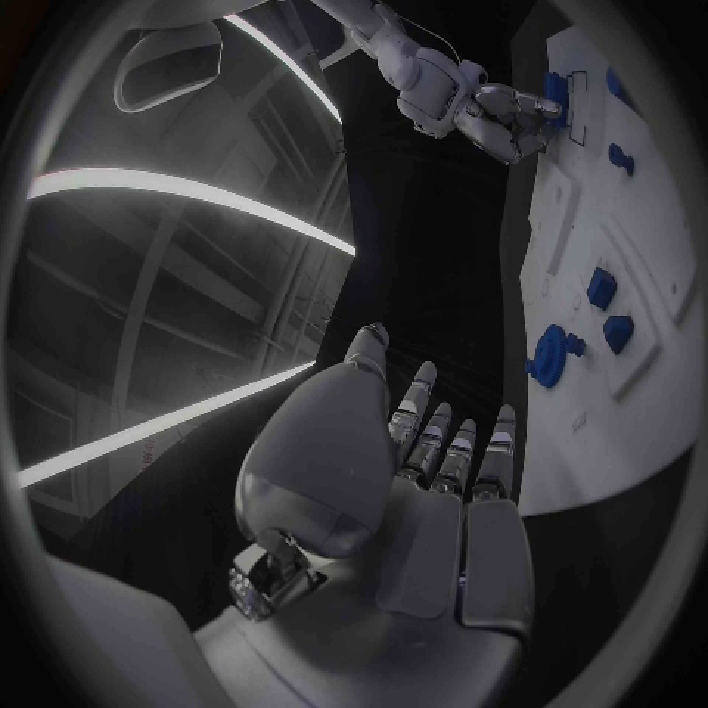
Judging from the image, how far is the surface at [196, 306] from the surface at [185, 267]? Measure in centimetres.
About 39.6 centimetres.
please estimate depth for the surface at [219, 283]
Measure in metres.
About 1.972 metres.
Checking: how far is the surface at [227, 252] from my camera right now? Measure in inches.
About 79.5 inches.
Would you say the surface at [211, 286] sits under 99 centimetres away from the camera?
No.
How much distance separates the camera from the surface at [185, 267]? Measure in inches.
About 62.9 inches.
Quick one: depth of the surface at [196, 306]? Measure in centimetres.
About 186.6 centimetres.
